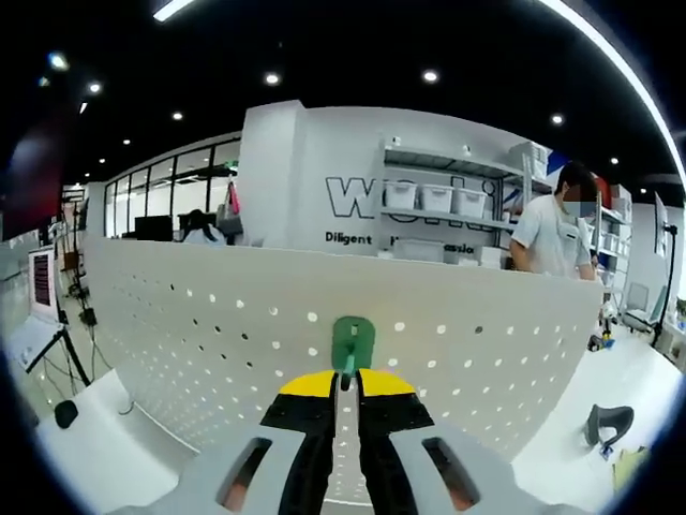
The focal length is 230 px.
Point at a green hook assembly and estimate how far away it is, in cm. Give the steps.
Pixel: (352, 342)
Opposite edges: (332, 352), (371, 354)
Apparent size = √((371 − 332)² + (354 − 352)²) = 39 px
Real size ≈ 2.4 cm
Depth = focal length × real size / apparent size = 230 × 2.4 / 39 = 14.2 cm
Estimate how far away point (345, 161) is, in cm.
241.1
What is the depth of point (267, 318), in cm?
13.9
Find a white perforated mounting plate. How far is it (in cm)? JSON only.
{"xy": [213, 322], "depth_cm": 14.8}
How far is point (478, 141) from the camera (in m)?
2.153
